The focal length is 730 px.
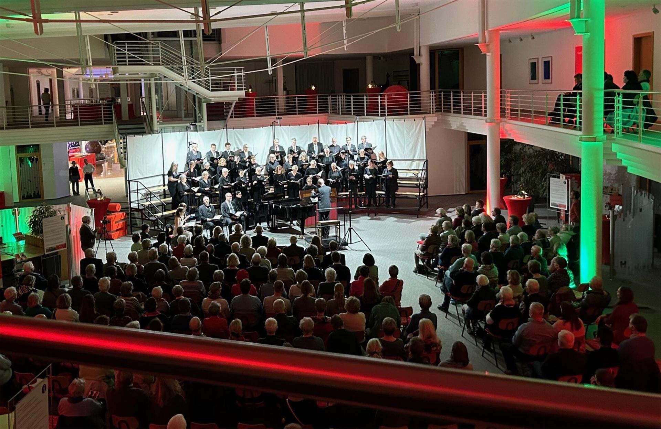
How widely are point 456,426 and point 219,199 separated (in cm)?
1411

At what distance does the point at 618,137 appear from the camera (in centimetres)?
1185

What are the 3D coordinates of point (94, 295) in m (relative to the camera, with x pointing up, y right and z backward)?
(-0.95, -2.78, -8.64)

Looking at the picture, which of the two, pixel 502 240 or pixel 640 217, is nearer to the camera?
pixel 502 240

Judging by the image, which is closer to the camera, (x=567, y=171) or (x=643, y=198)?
(x=643, y=198)

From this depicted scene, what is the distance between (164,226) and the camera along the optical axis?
16.7 m

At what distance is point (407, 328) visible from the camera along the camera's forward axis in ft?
25.9

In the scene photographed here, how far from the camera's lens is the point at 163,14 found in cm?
1554

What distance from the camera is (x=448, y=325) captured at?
10.5 metres

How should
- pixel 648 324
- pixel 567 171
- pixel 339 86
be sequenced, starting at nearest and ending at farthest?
pixel 648 324
pixel 567 171
pixel 339 86

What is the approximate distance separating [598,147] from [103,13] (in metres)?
9.68

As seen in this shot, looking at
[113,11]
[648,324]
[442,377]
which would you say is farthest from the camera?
[113,11]

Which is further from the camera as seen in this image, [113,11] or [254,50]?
[254,50]

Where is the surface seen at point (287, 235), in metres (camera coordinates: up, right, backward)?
(-0.50, -1.02, -17.66)

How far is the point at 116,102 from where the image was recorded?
26.7 meters

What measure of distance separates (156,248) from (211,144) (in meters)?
9.16

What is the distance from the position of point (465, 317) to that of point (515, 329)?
1244 millimetres

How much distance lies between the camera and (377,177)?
2016 centimetres

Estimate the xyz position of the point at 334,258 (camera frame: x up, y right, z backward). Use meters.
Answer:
(-0.59, 0.06, -9.93)

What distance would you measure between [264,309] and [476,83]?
19.6 meters

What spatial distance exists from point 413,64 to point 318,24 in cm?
462

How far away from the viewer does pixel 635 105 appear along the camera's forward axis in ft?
41.9

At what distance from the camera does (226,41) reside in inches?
1047
